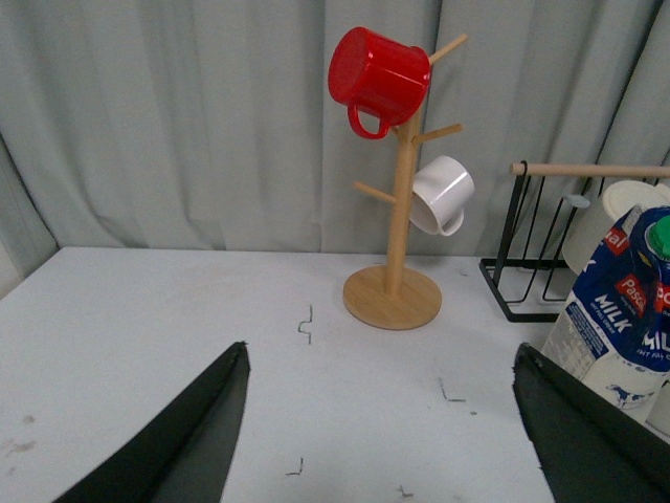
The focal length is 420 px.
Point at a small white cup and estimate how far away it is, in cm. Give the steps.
Position in the image: (443, 186)
Endpoints: (426, 231), (453, 160)
Apparent span = √((453 − 426)² + (231 − 160)²) = 76 px
Actual span ≈ 8.8 cm
Depth = focal length × actual span / apparent span = 420 × 8.8 / 76 = 48.6 cm
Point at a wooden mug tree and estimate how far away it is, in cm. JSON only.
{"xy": [389, 296], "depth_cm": 52.2}
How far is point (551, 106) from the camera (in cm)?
50.1
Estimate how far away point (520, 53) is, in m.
0.453
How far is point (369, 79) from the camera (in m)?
0.351
